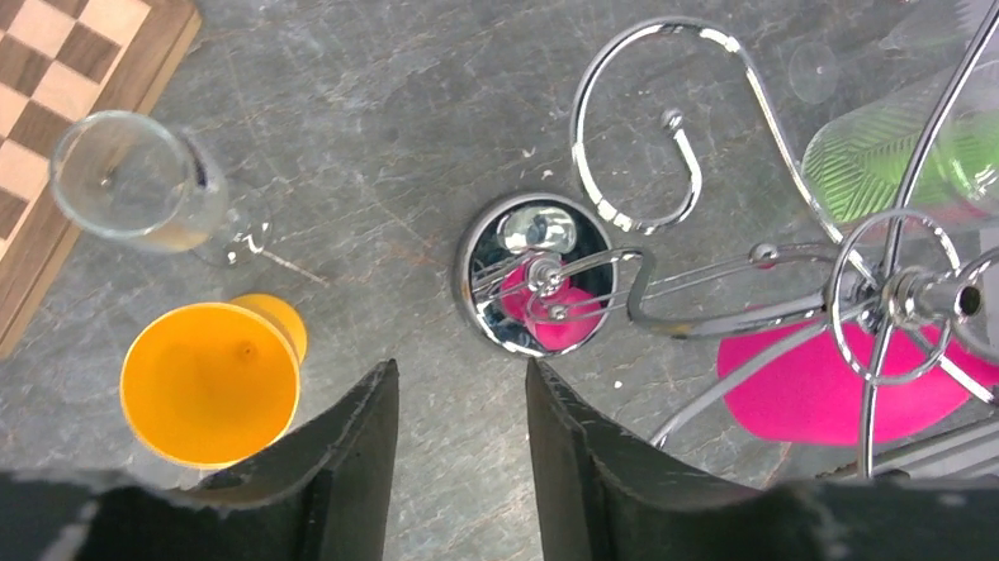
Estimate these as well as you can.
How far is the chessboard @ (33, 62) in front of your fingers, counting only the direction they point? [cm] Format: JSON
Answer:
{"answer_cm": 27.6}
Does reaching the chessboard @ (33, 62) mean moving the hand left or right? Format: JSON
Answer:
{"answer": "left"}
